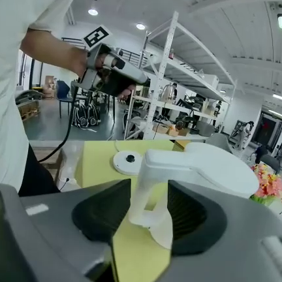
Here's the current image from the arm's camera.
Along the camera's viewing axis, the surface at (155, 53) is 550.2cm out.
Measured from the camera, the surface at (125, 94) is 24.0cm away.
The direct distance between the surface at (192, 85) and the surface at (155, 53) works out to 668.8cm.
